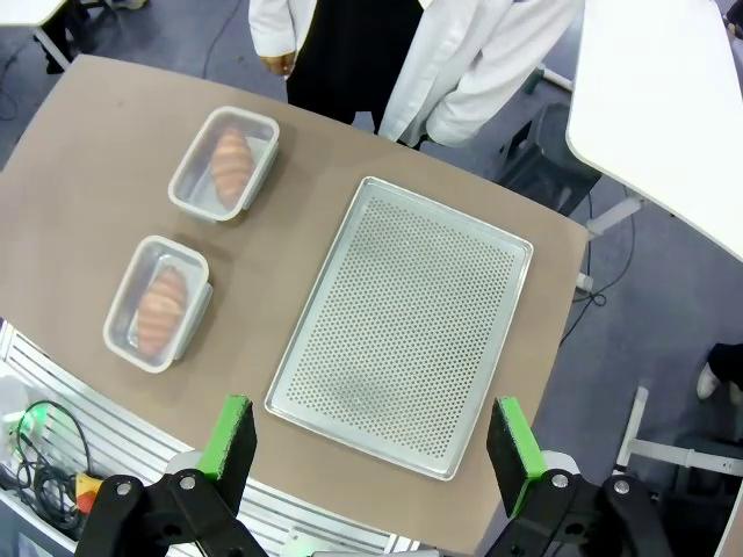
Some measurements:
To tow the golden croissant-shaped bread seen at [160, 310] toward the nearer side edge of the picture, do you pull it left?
Yes.
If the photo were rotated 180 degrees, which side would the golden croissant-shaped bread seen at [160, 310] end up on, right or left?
Right.
